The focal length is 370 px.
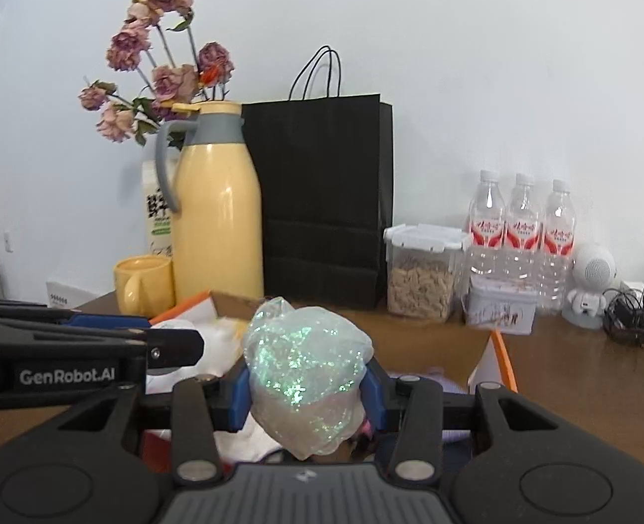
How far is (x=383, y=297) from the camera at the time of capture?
0.604 metres

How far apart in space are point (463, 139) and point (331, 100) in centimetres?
23.0

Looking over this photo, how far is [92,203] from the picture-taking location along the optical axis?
923mm

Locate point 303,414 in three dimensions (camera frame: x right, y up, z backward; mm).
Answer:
(-6, -50, -114)

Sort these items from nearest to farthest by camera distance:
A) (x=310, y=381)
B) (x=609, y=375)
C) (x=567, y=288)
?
(x=310, y=381)
(x=609, y=375)
(x=567, y=288)

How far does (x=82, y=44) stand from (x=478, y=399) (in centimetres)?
127.9

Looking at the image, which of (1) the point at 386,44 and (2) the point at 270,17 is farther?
(2) the point at 270,17

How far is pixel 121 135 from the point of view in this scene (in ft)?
1.824

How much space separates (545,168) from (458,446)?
0.509m

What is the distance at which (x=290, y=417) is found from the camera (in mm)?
114

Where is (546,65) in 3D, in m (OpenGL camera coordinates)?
(0.384, 0.335, -0.481)

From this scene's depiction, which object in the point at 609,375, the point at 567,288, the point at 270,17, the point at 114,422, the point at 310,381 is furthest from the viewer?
the point at 270,17

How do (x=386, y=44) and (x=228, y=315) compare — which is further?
(x=386, y=44)

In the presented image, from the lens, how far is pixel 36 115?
967 millimetres

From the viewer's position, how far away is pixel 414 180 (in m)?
0.617

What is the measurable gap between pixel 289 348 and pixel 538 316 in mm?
559

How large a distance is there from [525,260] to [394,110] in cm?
33.3

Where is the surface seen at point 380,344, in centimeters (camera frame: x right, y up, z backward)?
(6.1, -8.5, -37.7)

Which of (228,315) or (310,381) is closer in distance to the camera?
(310,381)

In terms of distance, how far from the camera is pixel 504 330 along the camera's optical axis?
48.5cm

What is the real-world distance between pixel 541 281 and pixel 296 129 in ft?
1.516

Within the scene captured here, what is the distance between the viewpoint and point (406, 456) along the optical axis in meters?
0.060

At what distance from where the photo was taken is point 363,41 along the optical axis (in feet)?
1.914
